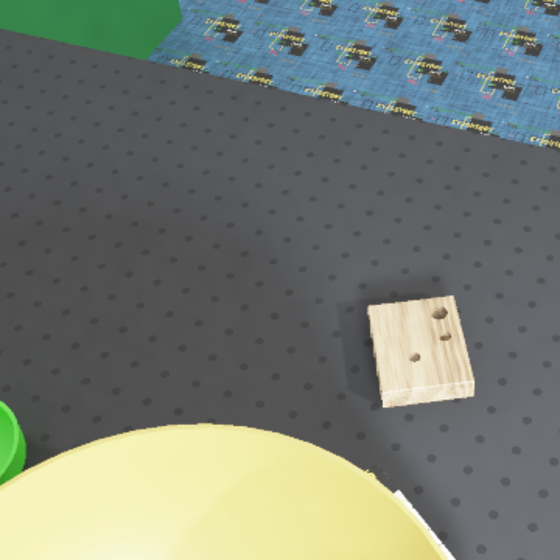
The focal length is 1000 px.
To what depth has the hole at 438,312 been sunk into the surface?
0.4 in.

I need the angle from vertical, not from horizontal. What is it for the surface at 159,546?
33 deg.

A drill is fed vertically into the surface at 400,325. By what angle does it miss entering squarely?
0 deg.

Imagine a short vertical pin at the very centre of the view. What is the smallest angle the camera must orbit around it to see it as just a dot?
43 deg.

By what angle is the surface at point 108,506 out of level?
77 deg.

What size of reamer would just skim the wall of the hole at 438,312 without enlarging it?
0.4 in.

